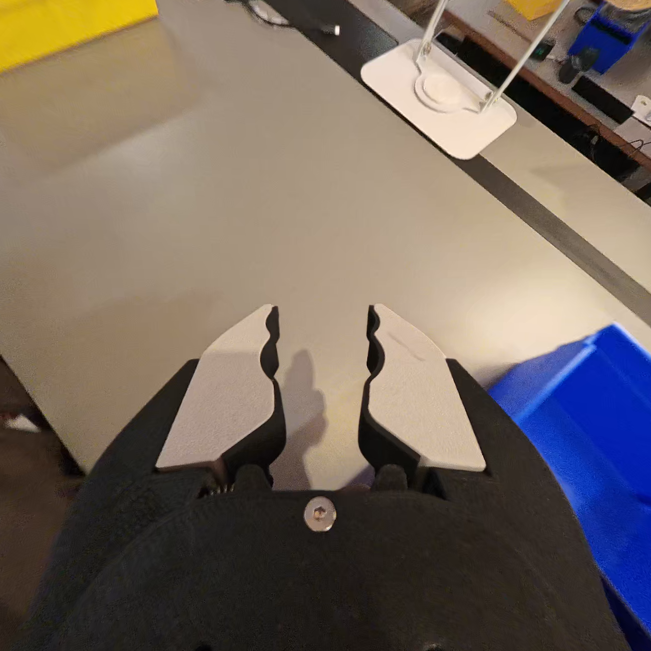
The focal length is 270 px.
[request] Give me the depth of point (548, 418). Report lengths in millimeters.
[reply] The camera is 300 millimeters from point (548, 418).
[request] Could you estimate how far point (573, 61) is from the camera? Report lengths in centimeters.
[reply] That's 112.6 centimeters.
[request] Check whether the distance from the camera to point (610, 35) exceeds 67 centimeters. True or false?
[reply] True.
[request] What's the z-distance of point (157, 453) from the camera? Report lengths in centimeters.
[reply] Estimated at 6.4 centimeters.
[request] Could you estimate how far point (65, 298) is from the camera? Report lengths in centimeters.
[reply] Somewhere near 28.5 centimeters.
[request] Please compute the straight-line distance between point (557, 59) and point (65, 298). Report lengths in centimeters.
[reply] Around 199.4 centimeters, point to point.
